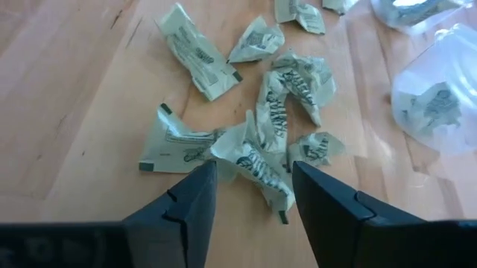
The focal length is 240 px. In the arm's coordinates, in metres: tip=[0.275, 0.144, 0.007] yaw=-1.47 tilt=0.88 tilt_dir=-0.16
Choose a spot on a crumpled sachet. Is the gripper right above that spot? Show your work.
Crumpled sachet: at (250, 155)
Going straight down, the gripper lands at: (252, 181)
Error right in the picture ≈ -0.002 m
Error up in the picture ≈ 0.011 m
Picture right, in the arm's axes = (cos(yaw), sin(yaw)) = (cos(-1.47), sin(-1.47)) = (0.101, -0.995)
Picture up, in the arm's axes = (-sin(yaw), cos(yaw)) = (0.995, 0.101)
Move = error right * picture right + error up * picture up = -0.002 * (0.101, -0.995) + 0.011 * (0.995, 0.101) = (0.011, 0.003) m
Target = tip + move = (0.275, 0.144) + (0.011, 0.003) = (0.286, 0.147) m
Length of the move = sqrt(0.011^2 + 0.003^2) = 0.011 m
Lined up (within 0.02 m)? 0.011 < 0.02, so yes
